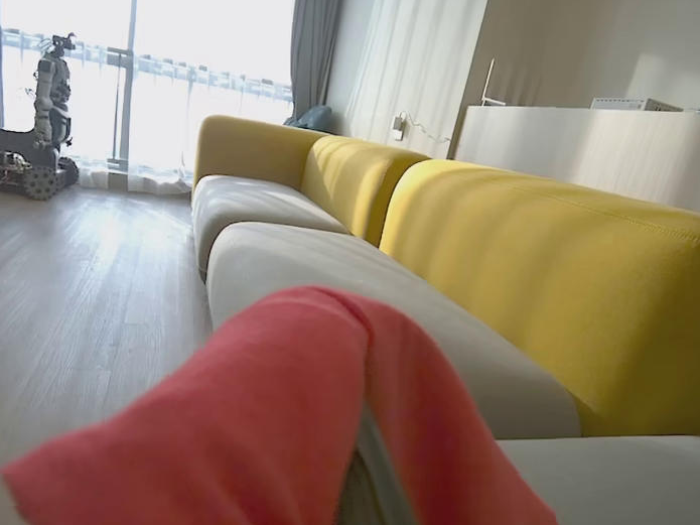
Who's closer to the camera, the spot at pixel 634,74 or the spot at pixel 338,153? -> The spot at pixel 634,74
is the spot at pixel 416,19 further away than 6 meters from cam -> No
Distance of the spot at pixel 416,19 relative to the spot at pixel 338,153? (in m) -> 0.82 meters
